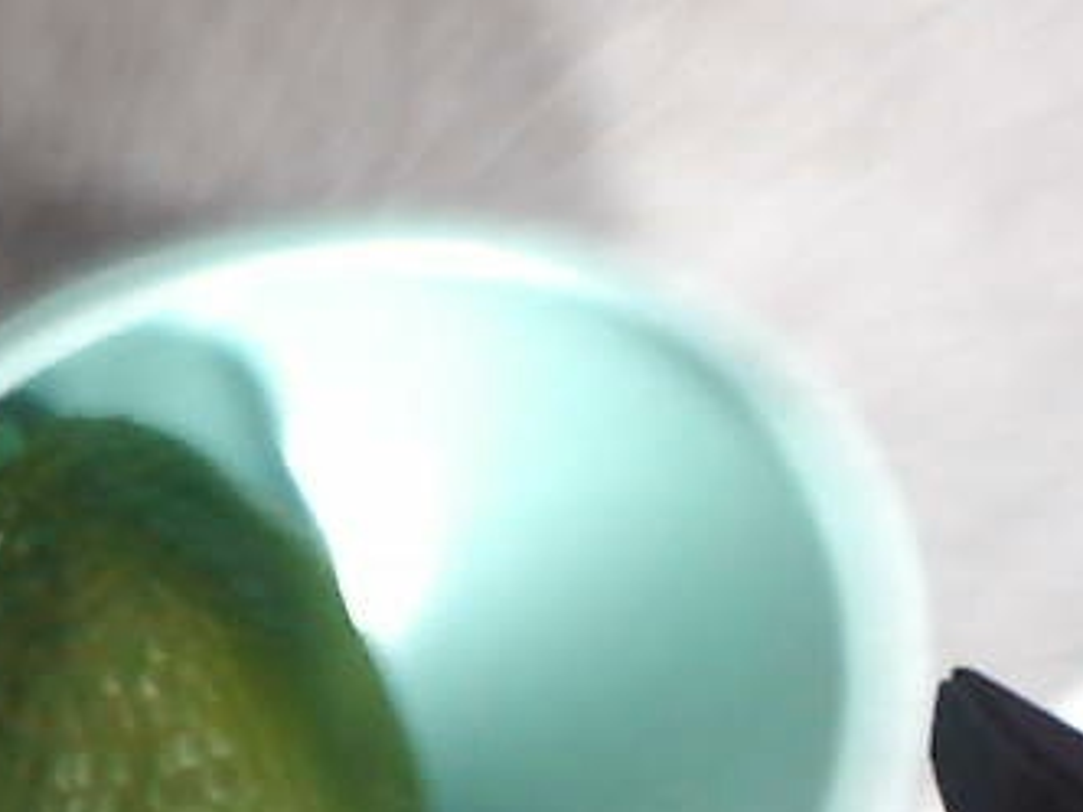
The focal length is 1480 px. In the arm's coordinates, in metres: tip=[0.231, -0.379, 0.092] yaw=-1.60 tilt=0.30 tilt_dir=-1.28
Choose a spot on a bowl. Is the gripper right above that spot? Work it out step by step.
Bowl: at (618, 539)
Where the gripper would land: (302, 553)
Error right in the image ≈ 0.042 m
Error up in the image ≈ -0.008 m
Image right, in the arm's axes = (cos(yaw), sin(yaw)) = (cos(-1.60), sin(-1.60)) = (-0.029, -1.000)
Image up, in the arm's axes = (-sin(yaw), cos(yaw)) = (1.000, -0.029)
Move = error right · image right + error up · image up = 0.042 · (-0.029, -1.000) + (-0.008) · (1.000, -0.029) = (-0.009, -0.042) m
New position = tip + move = (0.231, -0.379) + (-0.009, -0.042) = (0.222, -0.421) m
Distance to move = √((-0.009)² + (-0.042)²) = 0.043 m
Lined up (within 0.02 m)? 0.043 ≥ 0.02, so no
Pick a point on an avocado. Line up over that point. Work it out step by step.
Avocado: at (132, 767)
Where the gripper would land: (302, 553)
Error right in the image ≈ -0.021 m
Error up in the image ≈ -0.012 m
Image right, in the arm's axes = (cos(yaw), sin(yaw)) = (cos(-1.60), sin(-1.60)) = (-0.029, -1.000)
Image up, in the arm's axes = (-sin(yaw), cos(yaw)) = (1.000, -0.029)
Move = error right · image right + error up · image up = -0.021 · (-0.029, -1.000) + (-0.012) · (1.000, -0.029) = (-0.011, 0.021) m
New position = tip + move = (0.231, -0.379) + (-0.011, 0.021) = (0.220, -0.358) m
Distance to move = √((-0.011)² + 0.021²) = 0.024 m
Lined up already (within 0.02 m)? 0.024 ≥ 0.02, so no
